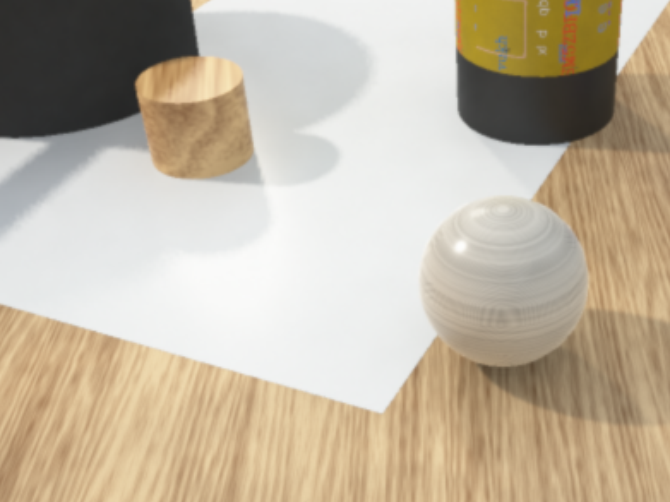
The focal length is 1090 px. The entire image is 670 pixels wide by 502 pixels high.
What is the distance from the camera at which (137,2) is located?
0.607m

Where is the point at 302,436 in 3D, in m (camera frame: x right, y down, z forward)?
(-0.012, 0.069, 0.411)

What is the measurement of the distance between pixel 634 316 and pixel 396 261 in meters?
0.111

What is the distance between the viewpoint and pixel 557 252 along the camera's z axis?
39.6cm

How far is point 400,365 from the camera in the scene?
438mm

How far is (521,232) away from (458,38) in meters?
0.210

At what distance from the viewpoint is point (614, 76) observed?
22.62 inches

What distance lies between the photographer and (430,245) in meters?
0.414

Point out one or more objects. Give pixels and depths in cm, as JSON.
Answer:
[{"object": "cylinder", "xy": [196, 117], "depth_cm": 55.1}, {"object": "ball", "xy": [502, 280], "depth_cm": 39.0}, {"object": "pot", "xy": [14, 17], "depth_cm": 58.0}]

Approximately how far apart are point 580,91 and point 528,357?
0.201 meters

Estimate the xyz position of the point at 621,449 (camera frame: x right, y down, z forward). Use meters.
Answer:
(0.104, 0.073, 0.388)

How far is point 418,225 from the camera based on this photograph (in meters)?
0.520

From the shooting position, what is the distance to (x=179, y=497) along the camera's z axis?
1.286ft

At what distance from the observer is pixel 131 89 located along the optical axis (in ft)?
2.053
